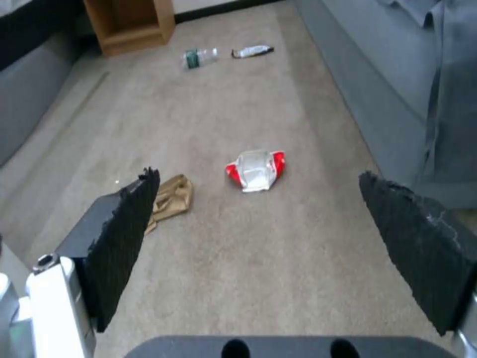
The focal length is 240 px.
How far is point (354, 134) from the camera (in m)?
0.69
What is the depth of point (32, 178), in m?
0.81
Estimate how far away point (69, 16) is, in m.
1.34
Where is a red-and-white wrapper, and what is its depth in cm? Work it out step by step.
Position in the image: (256, 170)
Endpoints: (227, 174), (284, 167)
Apparent size = sqrt((284 - 227)^2 + (174 - 167)^2) = 57 px
Actual size ≈ 15.2 cm
Distance from the camera = focal length * actual size / apparent size = 240 * 15.2 / 57 = 64.0 cm
